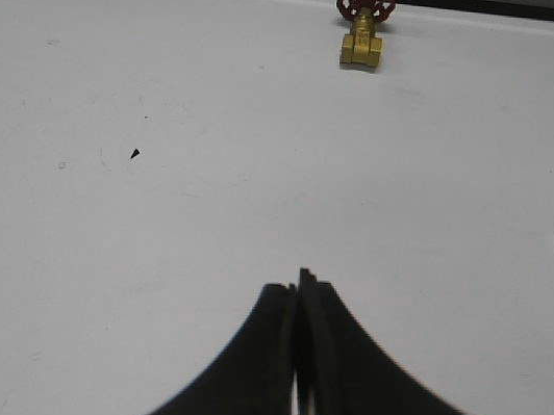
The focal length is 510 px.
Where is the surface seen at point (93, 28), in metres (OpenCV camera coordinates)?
(-0.162, -0.158, 0.457)

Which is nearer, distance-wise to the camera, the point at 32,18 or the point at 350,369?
the point at 350,369

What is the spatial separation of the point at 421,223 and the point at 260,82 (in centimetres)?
17.8

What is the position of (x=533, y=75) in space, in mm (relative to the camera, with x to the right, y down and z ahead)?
(226, -116, 443)

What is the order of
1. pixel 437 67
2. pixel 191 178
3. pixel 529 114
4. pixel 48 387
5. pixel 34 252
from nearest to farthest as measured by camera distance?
pixel 48 387, pixel 34 252, pixel 191 178, pixel 529 114, pixel 437 67

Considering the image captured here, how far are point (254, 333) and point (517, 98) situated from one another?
40.6 centimetres

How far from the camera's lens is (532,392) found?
293 mm

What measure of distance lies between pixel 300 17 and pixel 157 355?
330 millimetres

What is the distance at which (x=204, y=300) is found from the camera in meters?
0.321

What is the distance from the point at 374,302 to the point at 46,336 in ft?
0.646

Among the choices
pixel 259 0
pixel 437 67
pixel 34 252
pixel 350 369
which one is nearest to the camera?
pixel 350 369

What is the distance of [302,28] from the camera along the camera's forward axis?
18.44 inches

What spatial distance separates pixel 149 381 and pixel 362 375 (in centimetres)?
24.1

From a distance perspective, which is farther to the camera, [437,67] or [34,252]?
[437,67]

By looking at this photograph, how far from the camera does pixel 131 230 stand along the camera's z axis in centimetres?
34.6

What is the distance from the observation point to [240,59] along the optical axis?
443 mm

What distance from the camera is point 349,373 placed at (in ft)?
0.261

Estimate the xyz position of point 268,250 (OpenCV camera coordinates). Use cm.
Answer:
(-0.6, 2.9, 34.2)

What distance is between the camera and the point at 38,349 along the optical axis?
30.1 centimetres

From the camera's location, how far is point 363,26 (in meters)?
0.432

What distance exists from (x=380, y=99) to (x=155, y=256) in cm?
22.2

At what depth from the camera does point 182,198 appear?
0.362 metres

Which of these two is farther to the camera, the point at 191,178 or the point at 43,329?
the point at 191,178
